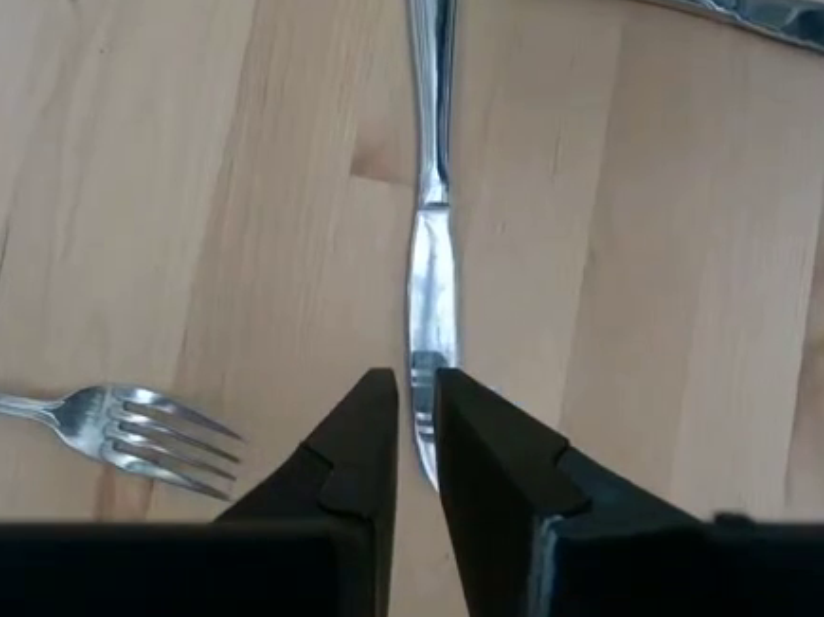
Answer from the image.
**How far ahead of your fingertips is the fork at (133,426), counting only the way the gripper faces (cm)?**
9

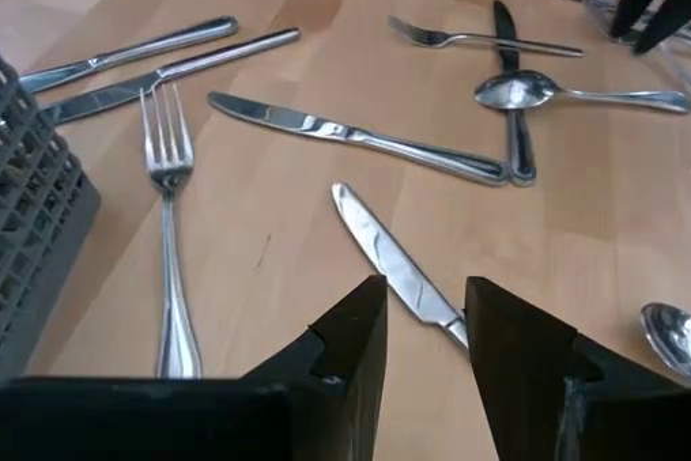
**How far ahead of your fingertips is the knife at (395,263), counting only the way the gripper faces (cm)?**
14

